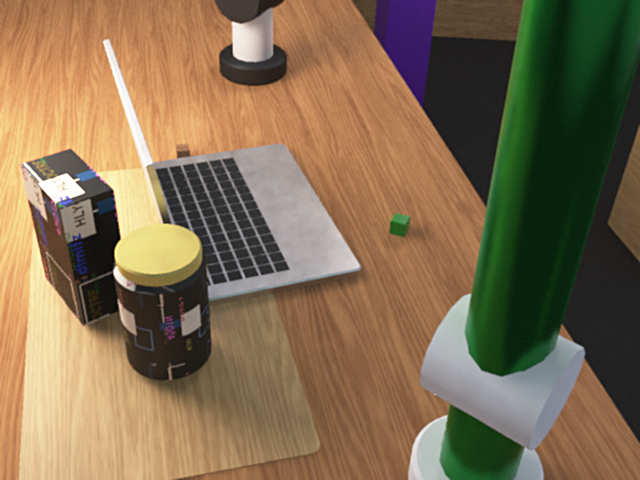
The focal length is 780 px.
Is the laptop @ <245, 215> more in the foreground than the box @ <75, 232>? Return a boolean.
false
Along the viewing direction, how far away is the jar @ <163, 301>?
~71.7 cm
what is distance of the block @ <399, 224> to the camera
~99.0 cm
